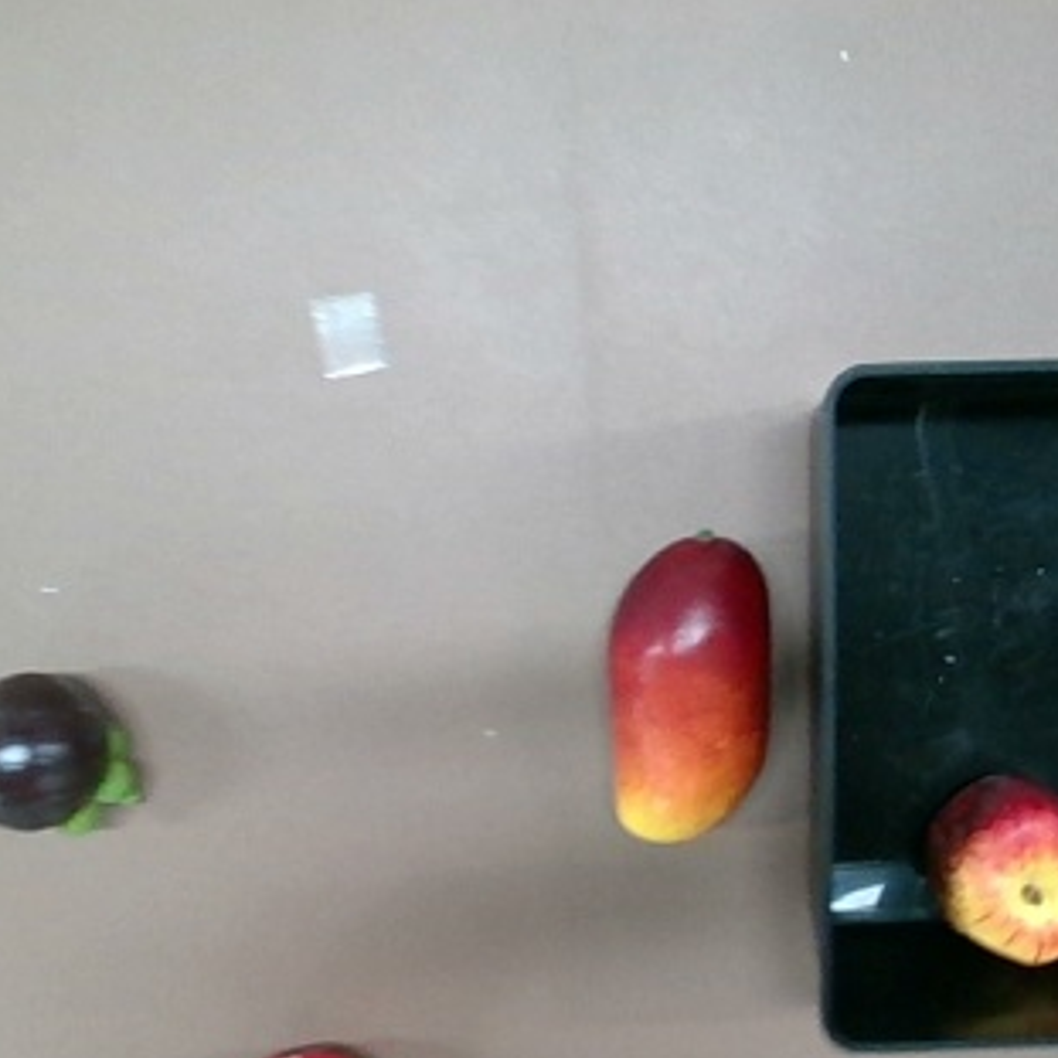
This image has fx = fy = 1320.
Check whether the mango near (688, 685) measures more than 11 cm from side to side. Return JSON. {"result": false}
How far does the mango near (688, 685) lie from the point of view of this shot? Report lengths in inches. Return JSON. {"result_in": 19.2}
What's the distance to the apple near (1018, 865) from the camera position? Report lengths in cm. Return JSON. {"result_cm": 49.2}
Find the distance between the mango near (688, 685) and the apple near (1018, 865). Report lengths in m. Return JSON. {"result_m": 0.141}
